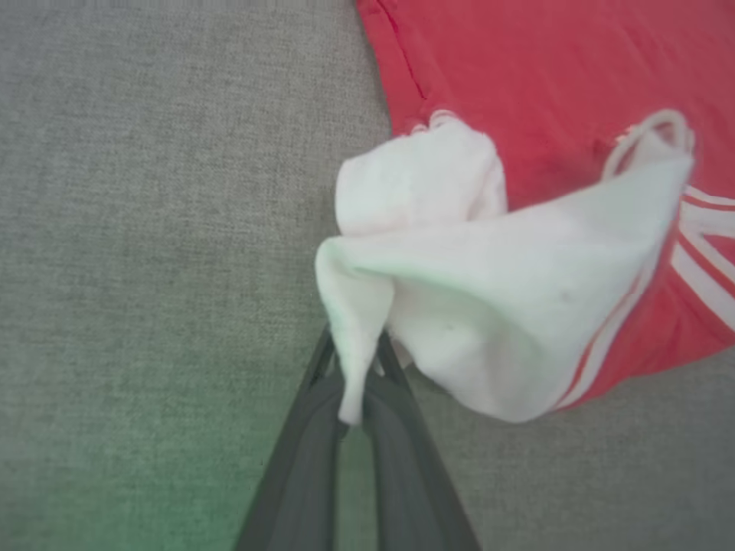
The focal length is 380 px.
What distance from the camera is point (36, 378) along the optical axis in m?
0.089

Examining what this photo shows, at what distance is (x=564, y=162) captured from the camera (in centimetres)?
14.3

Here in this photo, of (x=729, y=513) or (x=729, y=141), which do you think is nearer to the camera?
(x=729, y=513)

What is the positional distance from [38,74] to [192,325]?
94 millimetres

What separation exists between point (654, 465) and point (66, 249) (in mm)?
179

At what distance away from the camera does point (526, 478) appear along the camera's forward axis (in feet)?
0.348

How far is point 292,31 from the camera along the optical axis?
0.430 feet

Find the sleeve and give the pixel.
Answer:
[505, 291]

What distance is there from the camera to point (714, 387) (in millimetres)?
127

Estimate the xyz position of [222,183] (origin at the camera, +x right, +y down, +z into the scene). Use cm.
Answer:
(-4.3, -2.7, 10.9)

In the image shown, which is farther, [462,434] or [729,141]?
[729,141]

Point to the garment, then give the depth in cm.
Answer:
(560, 76), 15.8 cm

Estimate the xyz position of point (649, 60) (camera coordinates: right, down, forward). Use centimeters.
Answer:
(13.7, -10.4, 17.7)

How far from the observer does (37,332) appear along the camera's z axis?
9.1 centimetres

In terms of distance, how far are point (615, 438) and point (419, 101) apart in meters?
0.124

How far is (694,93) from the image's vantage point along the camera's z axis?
17.9 centimetres

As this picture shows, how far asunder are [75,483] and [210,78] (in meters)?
0.119

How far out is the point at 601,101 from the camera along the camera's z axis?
15.9 centimetres
